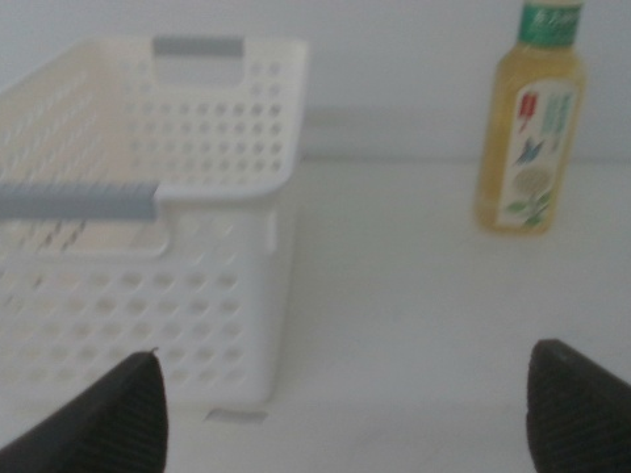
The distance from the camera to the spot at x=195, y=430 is 33 cm.
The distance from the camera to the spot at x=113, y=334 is 30 cm.
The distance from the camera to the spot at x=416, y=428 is 33 cm.
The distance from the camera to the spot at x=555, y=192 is 47 cm.
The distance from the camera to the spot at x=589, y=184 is 59 cm.
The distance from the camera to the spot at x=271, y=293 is 29 cm.
